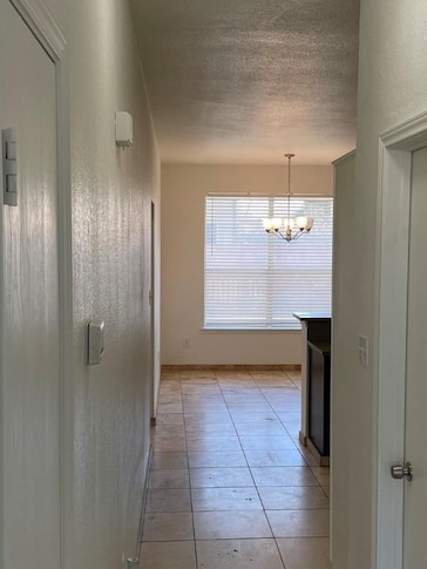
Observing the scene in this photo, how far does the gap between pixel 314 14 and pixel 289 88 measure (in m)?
1.45

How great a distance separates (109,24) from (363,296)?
1309 mm

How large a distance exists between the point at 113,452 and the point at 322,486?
2818mm

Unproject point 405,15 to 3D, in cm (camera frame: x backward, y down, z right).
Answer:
(-210, -84, 60)

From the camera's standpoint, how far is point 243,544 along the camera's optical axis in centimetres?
363

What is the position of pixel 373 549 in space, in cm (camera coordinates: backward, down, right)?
(-231, 94, 57)

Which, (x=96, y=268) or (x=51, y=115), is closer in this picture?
(x=51, y=115)

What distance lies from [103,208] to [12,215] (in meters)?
1.08

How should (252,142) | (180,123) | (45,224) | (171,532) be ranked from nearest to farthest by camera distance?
(45,224)
(171,532)
(180,123)
(252,142)

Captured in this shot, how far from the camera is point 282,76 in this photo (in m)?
4.11

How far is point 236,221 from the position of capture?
29.2ft

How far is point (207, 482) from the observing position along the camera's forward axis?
4.62 meters

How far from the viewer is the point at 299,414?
6598 millimetres

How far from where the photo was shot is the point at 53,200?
1157mm

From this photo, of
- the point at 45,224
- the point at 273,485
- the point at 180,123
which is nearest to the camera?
the point at 45,224

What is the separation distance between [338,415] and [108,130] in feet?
5.68

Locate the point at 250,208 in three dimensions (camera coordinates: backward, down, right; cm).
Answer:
(-891, -102, 50)

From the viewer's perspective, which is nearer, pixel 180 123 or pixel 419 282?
pixel 419 282

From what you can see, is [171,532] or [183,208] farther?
[183,208]

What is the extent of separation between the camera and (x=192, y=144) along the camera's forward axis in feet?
23.2

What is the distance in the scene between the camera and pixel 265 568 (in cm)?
336

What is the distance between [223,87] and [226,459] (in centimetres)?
277

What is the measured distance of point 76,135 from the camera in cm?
140
